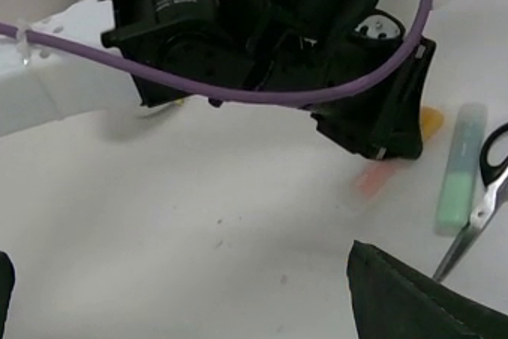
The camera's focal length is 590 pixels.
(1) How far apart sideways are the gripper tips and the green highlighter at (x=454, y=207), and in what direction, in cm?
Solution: Something like 20.8 cm right.
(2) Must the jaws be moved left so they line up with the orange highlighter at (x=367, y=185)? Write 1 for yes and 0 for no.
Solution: 0
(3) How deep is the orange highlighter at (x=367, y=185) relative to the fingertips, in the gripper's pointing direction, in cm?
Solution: Still 26.1 cm.
